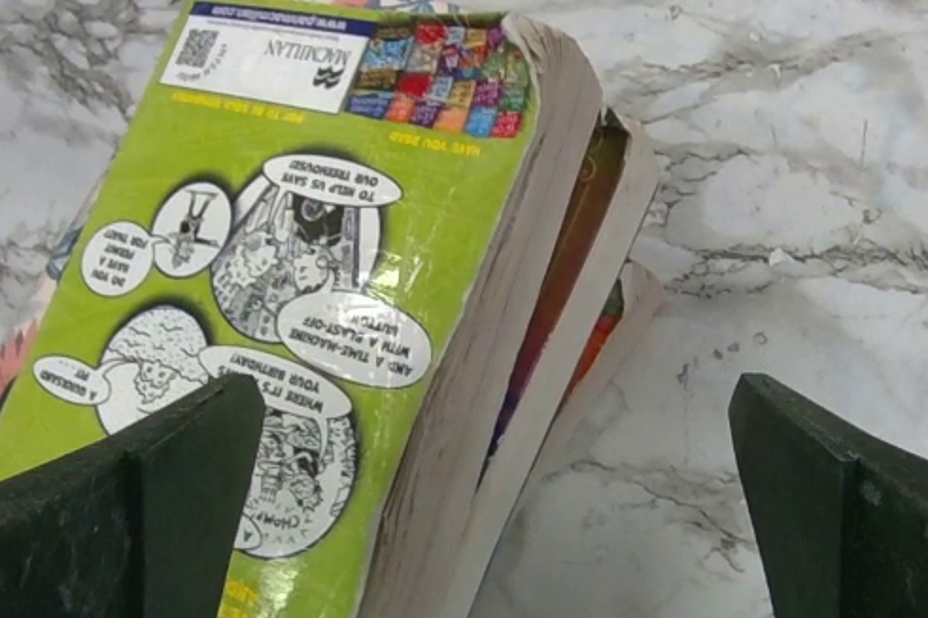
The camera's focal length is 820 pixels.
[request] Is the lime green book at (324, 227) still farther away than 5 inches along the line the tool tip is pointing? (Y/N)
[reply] N
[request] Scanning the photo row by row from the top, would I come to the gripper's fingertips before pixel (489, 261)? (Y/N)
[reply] N
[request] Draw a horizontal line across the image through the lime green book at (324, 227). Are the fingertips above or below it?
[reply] below
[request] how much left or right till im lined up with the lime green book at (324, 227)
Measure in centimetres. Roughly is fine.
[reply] left by 4
